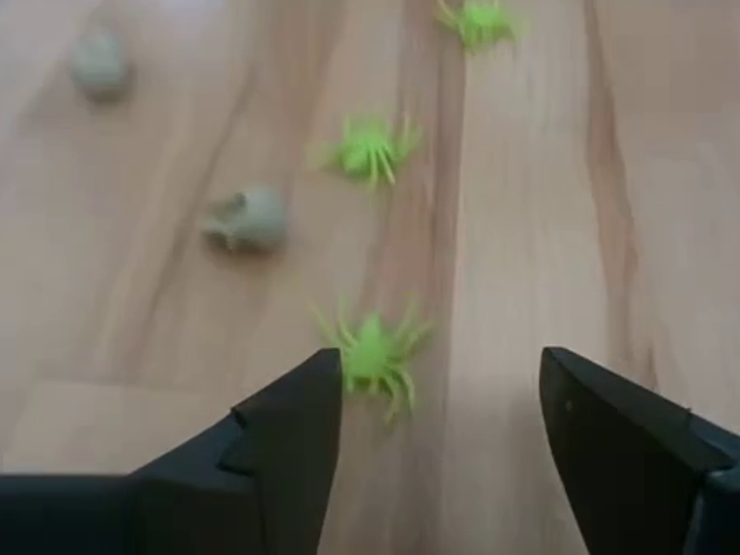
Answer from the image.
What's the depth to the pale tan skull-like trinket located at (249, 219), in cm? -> 12.9
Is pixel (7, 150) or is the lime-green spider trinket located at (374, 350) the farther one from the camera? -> pixel (7, 150)
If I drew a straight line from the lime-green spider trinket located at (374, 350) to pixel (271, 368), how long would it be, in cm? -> 2.4
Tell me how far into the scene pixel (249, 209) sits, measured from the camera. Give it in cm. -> 12.9
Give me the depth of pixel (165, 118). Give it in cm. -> 16.9
